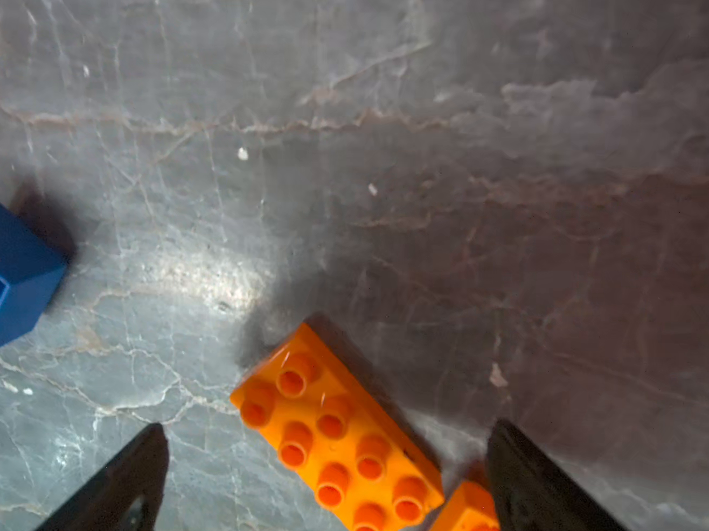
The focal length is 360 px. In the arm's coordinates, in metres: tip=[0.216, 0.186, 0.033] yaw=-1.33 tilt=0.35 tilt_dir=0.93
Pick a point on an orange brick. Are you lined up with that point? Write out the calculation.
Orange brick: pixel (338, 440)
Spot straight below the gripper: (327, 417)
Error right in the picture ≈ 0.003 m
Error up in the picture ≈ -0.010 m
Picture right, in the arm's axes = (cos(yaw), sin(yaw)) = (cos(-1.33), sin(-1.33)) = (0.238, -0.971)
Picture up, in the arm's axes = (-sin(yaw), cos(yaw)) = (0.971, 0.238)
Move = error right × picture right + error up × picture up = 0.003 × (0.238, -0.971) + (-0.010) × (0.971, 0.238) = (-0.009, -0.005) m
New position = tip + move = (0.216, 0.186) + (-0.009, -0.005) = (0.207, 0.181) m
Length of the move = √((-0.009)² + (-0.005)²) = 0.010 m
Lined up (within 0.02 m)? 0.010 < 0.02, so yes
